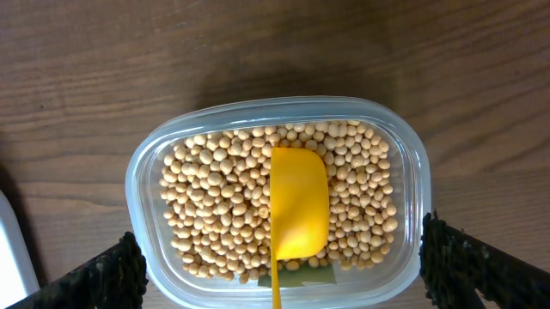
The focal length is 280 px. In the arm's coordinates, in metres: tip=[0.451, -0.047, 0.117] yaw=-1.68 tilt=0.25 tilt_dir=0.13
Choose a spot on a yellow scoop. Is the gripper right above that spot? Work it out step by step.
Yellow scoop: pixel (301, 211)
Going straight down, the gripper lands at: (278, 200)
Offset right in the image ≈ 0.013 m
Offset up in the image ≈ -0.006 m
Image right, in the arm's axes = (cos(yaw), sin(yaw)) = (cos(-1.68), sin(-1.68)) = (-0.109, -0.994)
Image up, in the arm's axes = (-sin(yaw), cos(yaw)) = (0.994, -0.109)
Move = offset right × image right + offset up × image up = 0.013 × (-0.109, -0.994) + (-0.006) × (0.994, -0.109) = (-0.007, -0.012) m
Goal = tip + move = (0.451, -0.047) + (-0.007, -0.012) = (0.444, -0.059) m
Distance to move = √((-0.007)² + (-0.012)²) = 0.014 m
Lined up (within 0.02 m)? 0.014 < 0.02, so yes
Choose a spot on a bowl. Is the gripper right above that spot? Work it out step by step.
Bowl: pixel (367, 287)
Going straight down, the gripper lands at: (278, 200)
Offset right in the image ≈ 0.052 m
Offset up in the image ≈ -0.054 m
Image right, in the arm's axes = (cos(yaw), sin(yaw)) = (cos(-1.68), sin(-1.68)) = (-0.109, -0.994)
Image up, in the arm's axes = (-sin(yaw), cos(yaw)) = (0.994, -0.109)
Move = offset right × image right + offset up × image up = 0.052 × (-0.109, -0.994) + (-0.054) × (0.994, -0.109) = (-0.059, -0.046) m
Goal = tip + move = (0.451, -0.047) + (-0.059, -0.046) = (0.392, -0.093) m
Distance to move = √((-0.059)² + (-0.046)²) = 0.075 m
Lined up (within 0.02 m)? 0.075 ≥ 0.02, so no
